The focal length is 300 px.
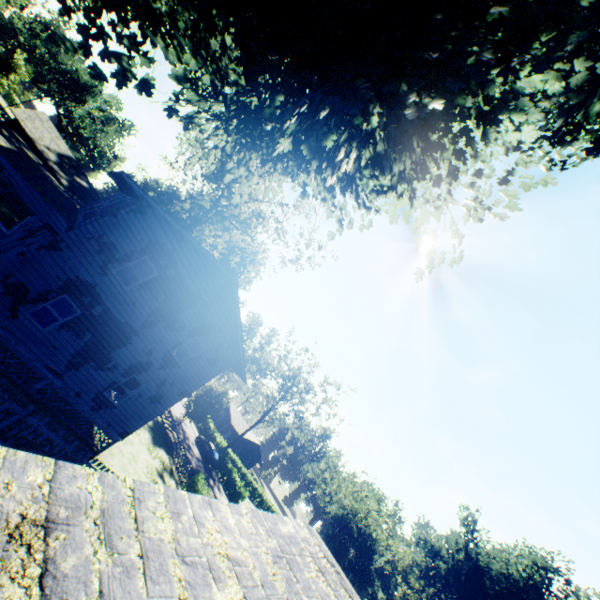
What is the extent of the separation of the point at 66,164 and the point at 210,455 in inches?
1496

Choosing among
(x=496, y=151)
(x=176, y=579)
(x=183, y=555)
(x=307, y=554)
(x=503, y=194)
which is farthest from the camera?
(x=503, y=194)

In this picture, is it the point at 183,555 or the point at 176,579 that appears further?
the point at 183,555

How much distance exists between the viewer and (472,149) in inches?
150

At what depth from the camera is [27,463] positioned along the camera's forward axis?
233 centimetres

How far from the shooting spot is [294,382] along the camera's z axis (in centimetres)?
4788

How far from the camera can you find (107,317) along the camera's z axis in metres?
13.7

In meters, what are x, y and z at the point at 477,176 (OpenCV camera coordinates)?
(5.99, -4.15, 10.11)

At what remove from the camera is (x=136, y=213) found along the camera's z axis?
12969mm

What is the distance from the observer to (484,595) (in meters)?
48.0

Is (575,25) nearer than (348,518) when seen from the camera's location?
Yes

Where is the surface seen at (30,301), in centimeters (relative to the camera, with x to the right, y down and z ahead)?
(-1075, 6, 1196)

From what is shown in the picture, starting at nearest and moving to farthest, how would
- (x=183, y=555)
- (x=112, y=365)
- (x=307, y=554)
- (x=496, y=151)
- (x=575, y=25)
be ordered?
1. (x=183, y=555)
2. (x=575, y=25)
3. (x=307, y=554)
4. (x=496, y=151)
5. (x=112, y=365)

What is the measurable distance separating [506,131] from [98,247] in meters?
15.0

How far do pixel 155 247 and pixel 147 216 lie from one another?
56.3 inches

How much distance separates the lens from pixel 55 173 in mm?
30172

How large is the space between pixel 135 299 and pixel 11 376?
5.56 m

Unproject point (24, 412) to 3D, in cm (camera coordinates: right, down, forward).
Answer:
(-876, 357, 955)

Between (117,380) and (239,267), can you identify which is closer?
(117,380)

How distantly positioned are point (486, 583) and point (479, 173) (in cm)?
6704

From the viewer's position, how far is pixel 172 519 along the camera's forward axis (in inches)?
115

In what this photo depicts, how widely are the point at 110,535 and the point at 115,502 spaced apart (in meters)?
0.34

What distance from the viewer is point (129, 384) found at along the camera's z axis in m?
16.9
